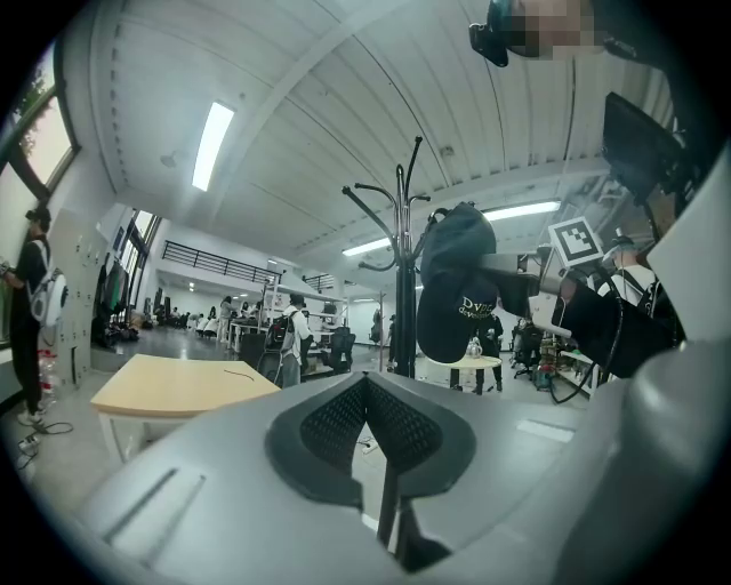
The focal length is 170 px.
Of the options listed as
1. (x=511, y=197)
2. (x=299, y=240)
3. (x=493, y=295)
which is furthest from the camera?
(x=299, y=240)

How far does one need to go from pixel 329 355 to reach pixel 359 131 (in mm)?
3300

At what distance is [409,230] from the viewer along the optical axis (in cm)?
46.1

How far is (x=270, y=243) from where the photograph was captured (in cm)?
343.4

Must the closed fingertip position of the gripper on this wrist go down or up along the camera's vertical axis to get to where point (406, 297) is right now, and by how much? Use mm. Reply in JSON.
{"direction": "up", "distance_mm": 33}

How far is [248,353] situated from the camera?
242.6 cm

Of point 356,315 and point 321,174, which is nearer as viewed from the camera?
point 321,174

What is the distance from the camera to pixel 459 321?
0.771 feet

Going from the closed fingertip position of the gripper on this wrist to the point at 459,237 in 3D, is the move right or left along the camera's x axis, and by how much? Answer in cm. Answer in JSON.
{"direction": "right", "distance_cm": 13.7}

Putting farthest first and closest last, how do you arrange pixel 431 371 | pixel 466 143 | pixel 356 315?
pixel 356 315 → pixel 431 371 → pixel 466 143

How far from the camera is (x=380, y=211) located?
2403mm

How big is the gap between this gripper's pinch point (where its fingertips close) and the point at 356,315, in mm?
6224

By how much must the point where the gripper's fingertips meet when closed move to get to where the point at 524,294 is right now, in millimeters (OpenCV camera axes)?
(234, -46, 96)

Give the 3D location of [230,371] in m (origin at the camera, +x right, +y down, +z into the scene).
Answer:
(-1.044, 0.641, 1.062)

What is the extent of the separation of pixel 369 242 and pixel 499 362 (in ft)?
8.010

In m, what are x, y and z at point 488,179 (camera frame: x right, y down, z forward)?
(1.424, -1.266, 1.539)

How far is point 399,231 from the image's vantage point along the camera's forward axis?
46.7cm

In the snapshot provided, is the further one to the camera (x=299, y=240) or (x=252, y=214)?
(x=299, y=240)

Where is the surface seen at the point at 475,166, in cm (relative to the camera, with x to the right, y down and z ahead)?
(121.0, -134.8, 145.1)

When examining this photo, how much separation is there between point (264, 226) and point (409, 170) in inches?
124.39

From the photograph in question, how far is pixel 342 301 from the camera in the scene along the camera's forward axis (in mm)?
4184

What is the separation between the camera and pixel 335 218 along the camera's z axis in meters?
2.627

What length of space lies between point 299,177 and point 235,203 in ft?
4.001

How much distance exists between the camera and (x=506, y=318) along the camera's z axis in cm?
514.4

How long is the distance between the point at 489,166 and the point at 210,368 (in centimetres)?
325.9

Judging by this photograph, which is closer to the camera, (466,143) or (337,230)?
(466,143)

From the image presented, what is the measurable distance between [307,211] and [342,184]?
80.4 cm
